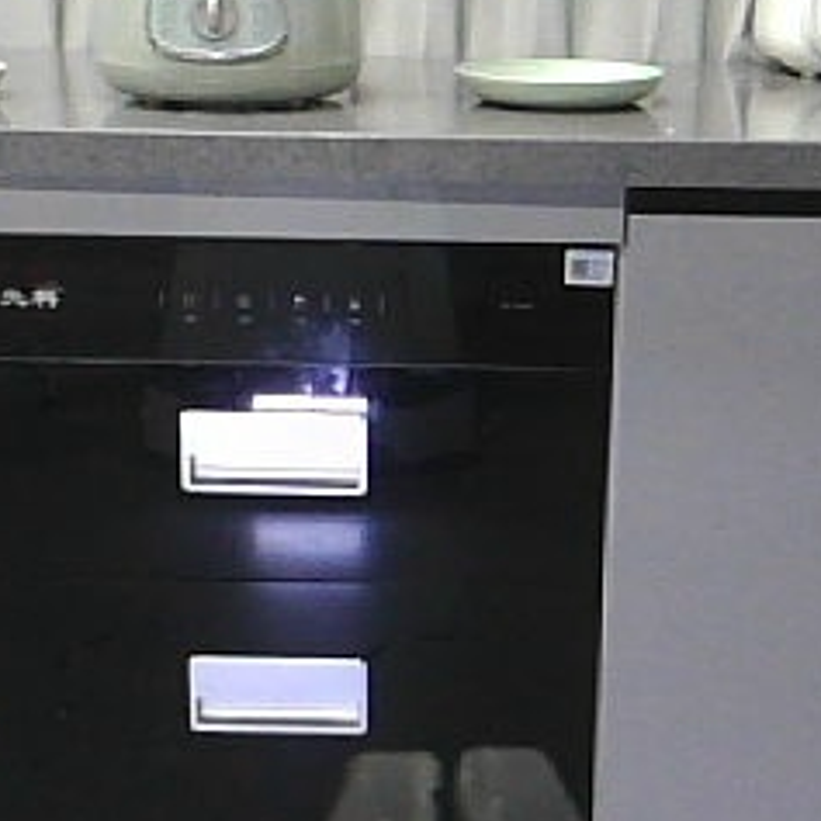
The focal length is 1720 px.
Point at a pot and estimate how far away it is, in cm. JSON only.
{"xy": [188, 25], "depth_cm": 146.2}
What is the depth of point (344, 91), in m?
1.667
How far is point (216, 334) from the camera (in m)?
1.467
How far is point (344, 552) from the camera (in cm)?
153.2
